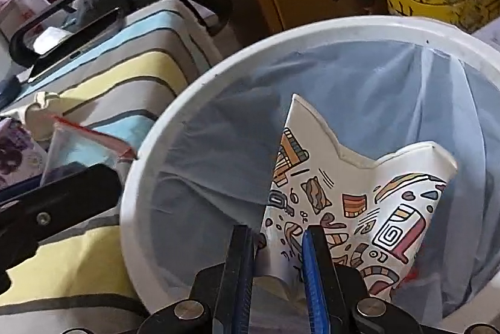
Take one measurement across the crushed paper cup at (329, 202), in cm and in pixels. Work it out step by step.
Physical size ≈ 6.0 cm
Opposite edges: (270, 182), (425, 235)
Size in pixels = √((425 − 270)² + (235 − 182)²) = 164 px
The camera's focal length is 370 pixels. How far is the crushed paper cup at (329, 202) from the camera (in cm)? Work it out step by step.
Distance = focal length × physical size / size in pixels = 370 × 6.0 / 164 = 13.5 cm
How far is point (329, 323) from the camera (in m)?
0.074
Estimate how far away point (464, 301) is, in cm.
22.8
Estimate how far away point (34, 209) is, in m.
0.108
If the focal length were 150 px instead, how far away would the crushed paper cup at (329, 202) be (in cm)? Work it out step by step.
Distance = focal length × physical size / size in pixels = 150 × 6.0 / 164 = 5.5 cm
